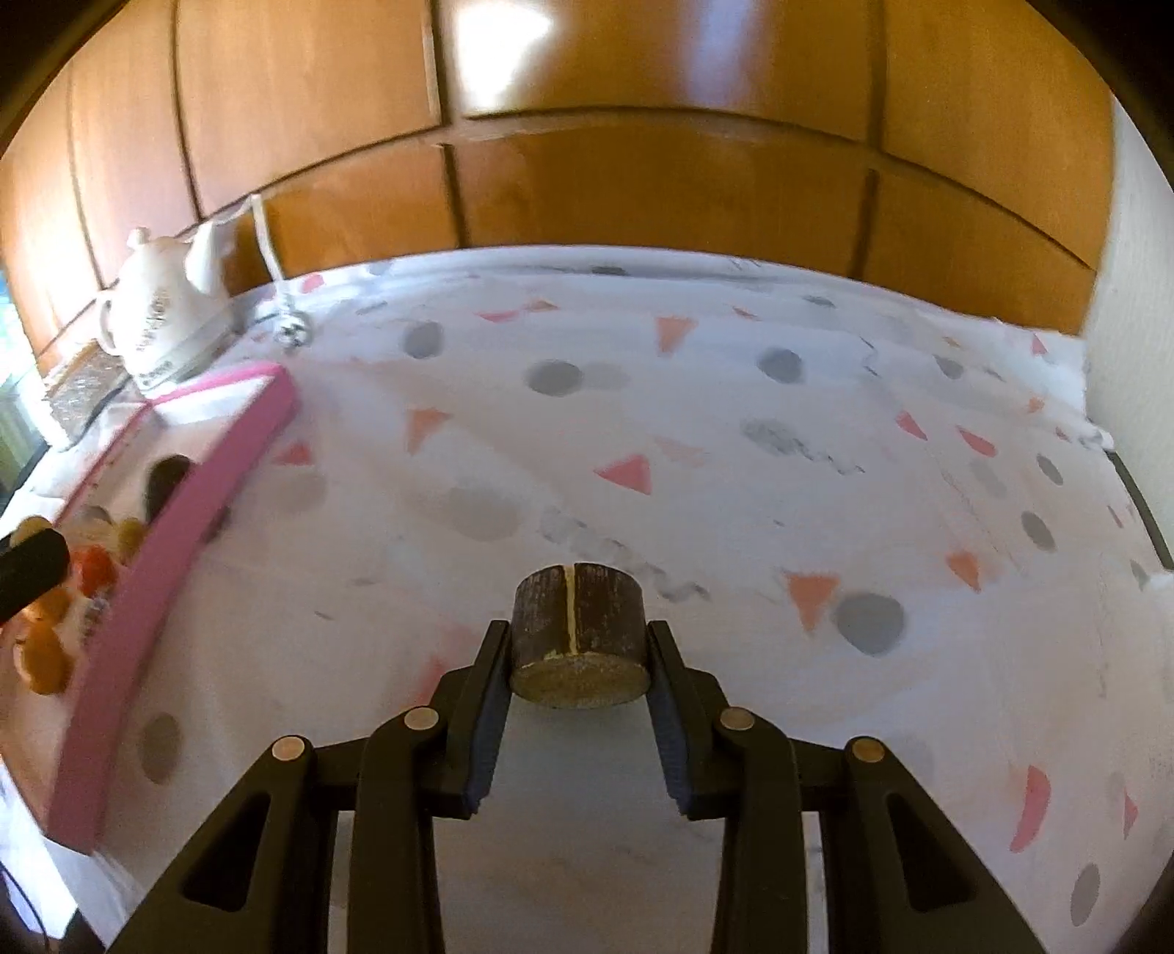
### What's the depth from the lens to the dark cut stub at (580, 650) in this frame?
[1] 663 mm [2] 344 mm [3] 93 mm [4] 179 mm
3

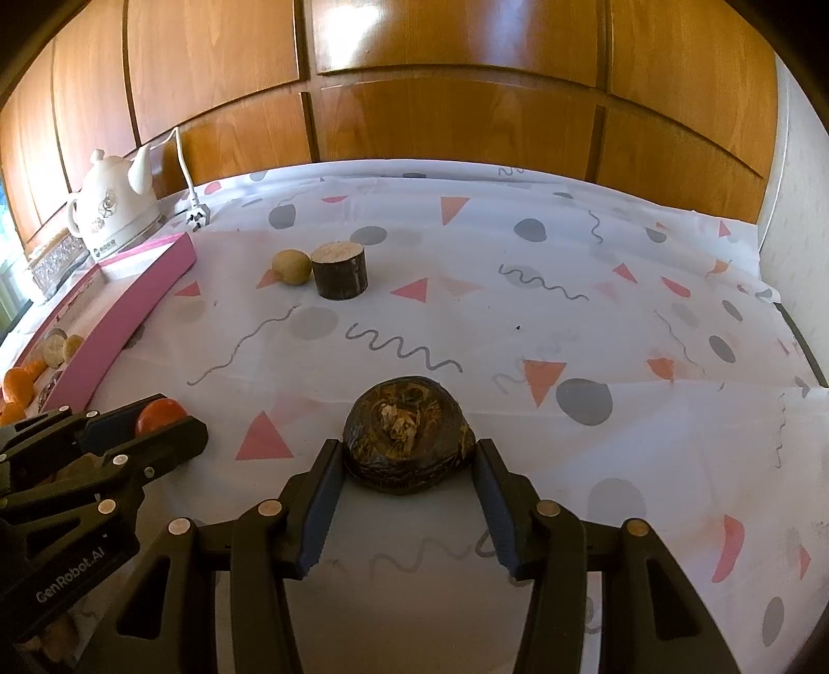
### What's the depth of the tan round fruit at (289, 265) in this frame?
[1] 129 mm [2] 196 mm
2

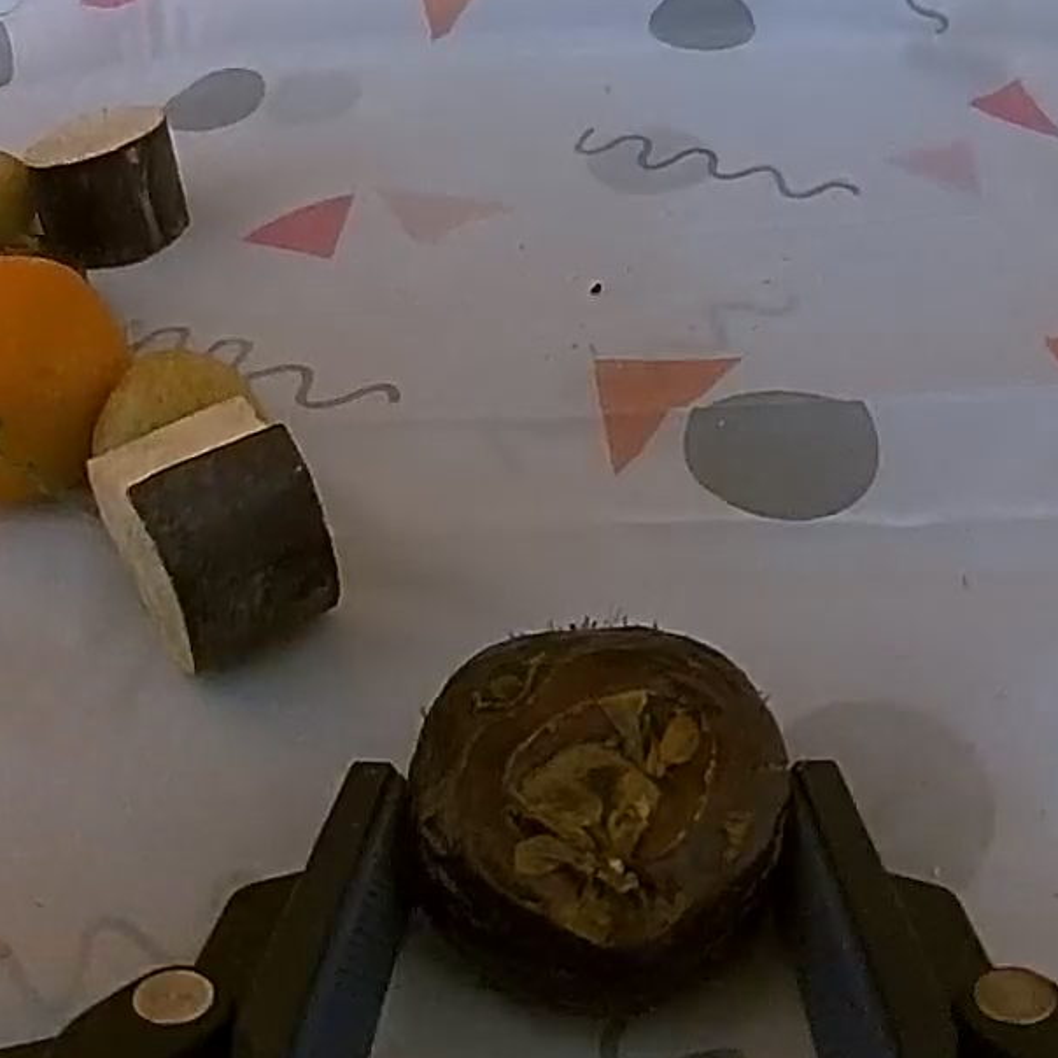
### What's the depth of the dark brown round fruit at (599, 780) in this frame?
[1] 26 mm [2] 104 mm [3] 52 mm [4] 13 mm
2

